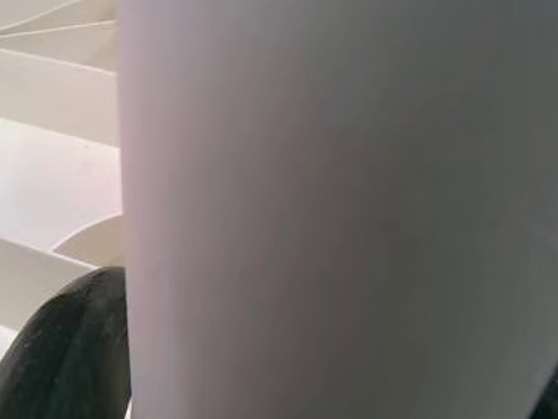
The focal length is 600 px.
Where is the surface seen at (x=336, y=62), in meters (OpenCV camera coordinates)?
(0.004, -0.011, 0.045)

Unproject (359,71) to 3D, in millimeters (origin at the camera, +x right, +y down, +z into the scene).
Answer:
(6, -10, 45)

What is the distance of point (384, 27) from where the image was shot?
0.144 ft

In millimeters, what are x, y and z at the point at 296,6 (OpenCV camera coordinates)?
(1, -15, 43)

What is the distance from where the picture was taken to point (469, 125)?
0.048 m

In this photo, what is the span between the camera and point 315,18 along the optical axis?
1.72 inches

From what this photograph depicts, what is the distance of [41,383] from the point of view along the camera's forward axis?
58 mm

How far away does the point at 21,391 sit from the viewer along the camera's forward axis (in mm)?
57

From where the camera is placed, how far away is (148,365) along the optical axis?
0.194 feet

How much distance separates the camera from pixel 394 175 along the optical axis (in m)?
0.049

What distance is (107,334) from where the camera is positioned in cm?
6.6

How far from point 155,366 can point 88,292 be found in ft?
0.057

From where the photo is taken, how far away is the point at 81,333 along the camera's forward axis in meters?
0.064
